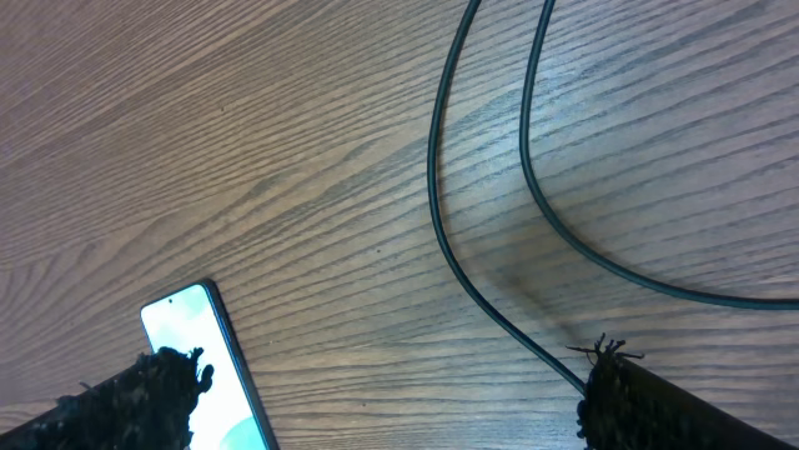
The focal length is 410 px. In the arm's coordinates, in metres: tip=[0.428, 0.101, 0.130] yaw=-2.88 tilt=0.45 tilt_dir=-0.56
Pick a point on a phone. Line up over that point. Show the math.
Phone: pixel (184, 319)
Where the gripper would land: (475, 261)
Error right in the image ≈ -0.207 m
Error up in the image ≈ -0.055 m
Image right, in the arm's axes = (cos(yaw), sin(yaw)) = (cos(-2.88), sin(-2.88)) = (-0.966, -0.259)
Image up, in the arm's axes = (-sin(yaw), cos(yaw)) = (0.259, -0.966)
Move = error right · image right + error up · image up = -0.207 · (-0.966, -0.259) + (-0.055) · (0.259, -0.966) = (0.186, 0.107) m
New position = tip + move = (0.428, 0.101) + (0.186, 0.107) = (0.614, 0.208) m
Length of the move = √(0.186² + 0.107²) = 0.215 m
Already lined up (within 0.02 m)? 0.215 ≥ 0.02, so no
